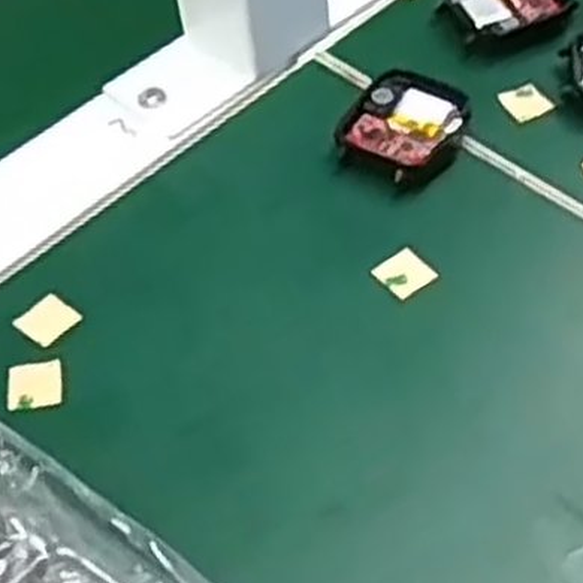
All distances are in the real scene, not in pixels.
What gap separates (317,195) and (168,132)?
61 mm

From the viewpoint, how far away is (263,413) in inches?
12.65

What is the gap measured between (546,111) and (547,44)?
32mm

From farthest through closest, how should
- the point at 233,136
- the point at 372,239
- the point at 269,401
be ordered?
the point at 233,136, the point at 372,239, the point at 269,401

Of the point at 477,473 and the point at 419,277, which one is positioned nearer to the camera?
the point at 477,473

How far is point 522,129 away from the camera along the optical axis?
38.4cm

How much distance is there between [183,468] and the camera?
312 millimetres

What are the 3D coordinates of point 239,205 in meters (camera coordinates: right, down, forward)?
(-0.017, -0.029, 0.373)

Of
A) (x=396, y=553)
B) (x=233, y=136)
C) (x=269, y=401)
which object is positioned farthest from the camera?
(x=233, y=136)

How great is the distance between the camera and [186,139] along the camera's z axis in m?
0.392

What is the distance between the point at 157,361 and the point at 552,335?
121 mm

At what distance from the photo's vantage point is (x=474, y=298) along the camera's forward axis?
338mm

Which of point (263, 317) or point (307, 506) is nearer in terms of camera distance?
point (307, 506)

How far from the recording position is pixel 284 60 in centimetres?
40.4

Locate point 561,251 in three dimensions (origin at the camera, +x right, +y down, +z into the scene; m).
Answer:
(0.087, -0.013, 0.344)

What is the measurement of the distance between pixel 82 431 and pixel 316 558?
0.263 feet

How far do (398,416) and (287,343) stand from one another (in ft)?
0.142

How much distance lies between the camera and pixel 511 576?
27.9cm

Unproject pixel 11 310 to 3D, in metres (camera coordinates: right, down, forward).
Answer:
(-0.087, 0.006, 0.348)

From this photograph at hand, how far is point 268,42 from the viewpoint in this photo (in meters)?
0.396

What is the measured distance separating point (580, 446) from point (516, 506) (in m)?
0.028

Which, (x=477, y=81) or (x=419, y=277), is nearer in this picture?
(x=419, y=277)

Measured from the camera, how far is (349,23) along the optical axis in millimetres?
425
